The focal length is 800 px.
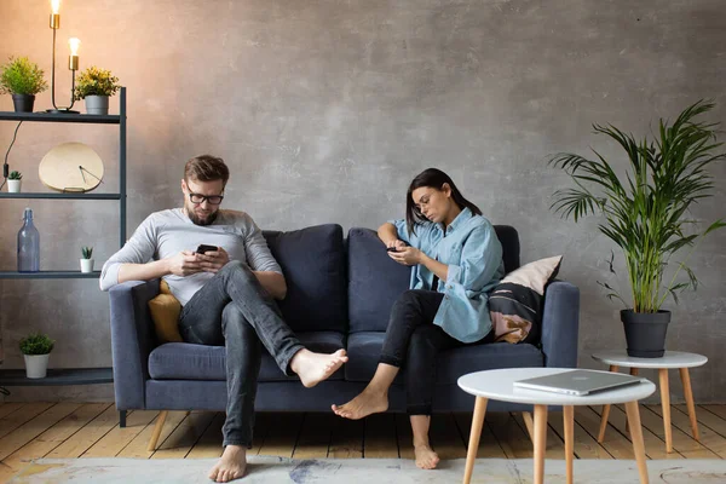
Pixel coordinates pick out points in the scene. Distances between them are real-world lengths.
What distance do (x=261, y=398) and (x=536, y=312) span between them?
3.65 feet

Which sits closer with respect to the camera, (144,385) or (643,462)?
(643,462)

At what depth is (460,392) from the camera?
118 inches

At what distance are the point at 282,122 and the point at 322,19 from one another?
55 centimetres

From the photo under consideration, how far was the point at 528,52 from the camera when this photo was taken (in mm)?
3947

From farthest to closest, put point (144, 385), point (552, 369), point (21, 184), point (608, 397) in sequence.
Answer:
point (21, 184), point (144, 385), point (552, 369), point (608, 397)

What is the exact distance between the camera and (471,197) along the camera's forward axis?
13.0ft

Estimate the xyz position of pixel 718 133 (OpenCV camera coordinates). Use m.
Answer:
(1.76, -0.54, 3.95)

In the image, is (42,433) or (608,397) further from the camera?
(42,433)

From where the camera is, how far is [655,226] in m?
3.30

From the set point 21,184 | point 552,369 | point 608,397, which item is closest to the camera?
point 608,397

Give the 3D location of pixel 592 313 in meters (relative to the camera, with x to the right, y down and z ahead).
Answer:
(1.15, 0.36, 4.00)

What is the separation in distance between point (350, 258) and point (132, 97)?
4.54 feet

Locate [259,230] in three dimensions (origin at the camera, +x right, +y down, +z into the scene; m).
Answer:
(-0.46, -0.05, 3.55)

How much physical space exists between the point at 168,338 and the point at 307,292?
0.66m

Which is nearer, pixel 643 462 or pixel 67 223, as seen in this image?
pixel 643 462

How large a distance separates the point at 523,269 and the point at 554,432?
2.34 ft

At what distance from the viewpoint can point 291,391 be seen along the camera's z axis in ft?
9.88

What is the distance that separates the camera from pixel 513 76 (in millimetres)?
3949

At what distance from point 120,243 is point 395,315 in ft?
4.74

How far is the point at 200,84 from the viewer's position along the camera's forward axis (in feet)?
13.0

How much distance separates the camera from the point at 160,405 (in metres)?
3.02

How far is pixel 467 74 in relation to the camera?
3.95 m
